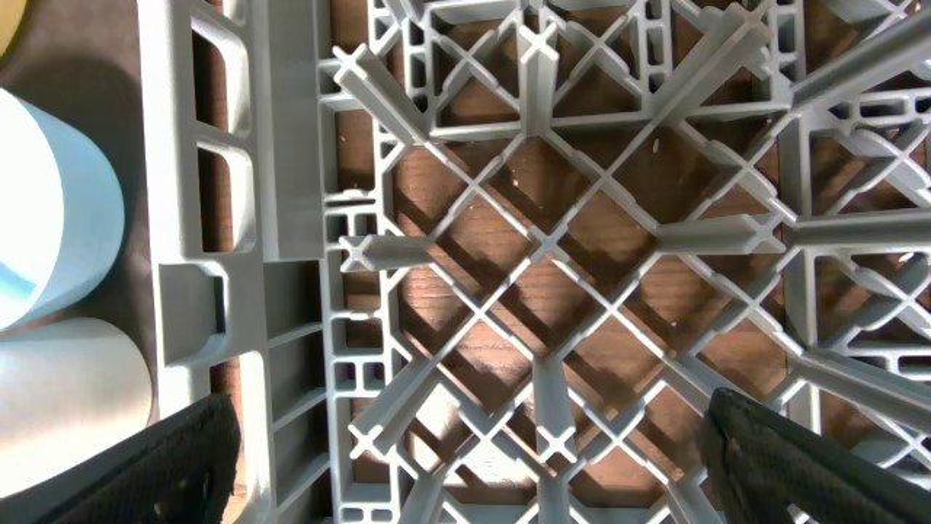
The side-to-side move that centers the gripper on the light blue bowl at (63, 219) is 16.9 cm to the left.
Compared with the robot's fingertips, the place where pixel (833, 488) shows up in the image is lower.
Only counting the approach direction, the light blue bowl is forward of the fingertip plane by 11.4 cm.
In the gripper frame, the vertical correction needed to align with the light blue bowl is 0.5 cm up.
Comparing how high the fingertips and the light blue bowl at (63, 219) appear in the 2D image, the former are lower.
